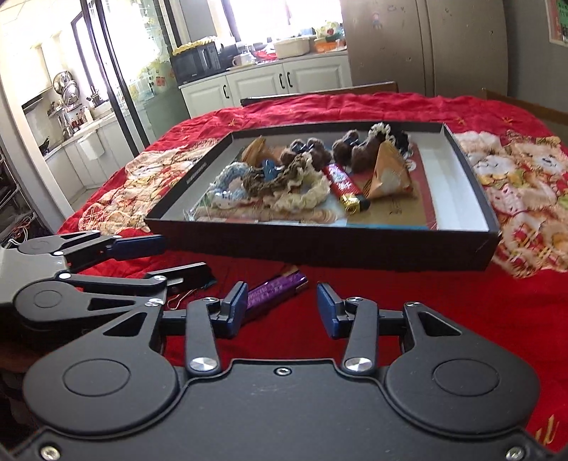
d(the purple lighter seen at (x=275, y=292), the surface at (x=236, y=338))	4.4 centimetres
measured depth of the black shallow box seen at (x=319, y=244)	19.4 centimetres
larger camera distance the surface at (x=305, y=20) or the purple lighter seen at (x=275, y=292)	the surface at (x=305, y=20)
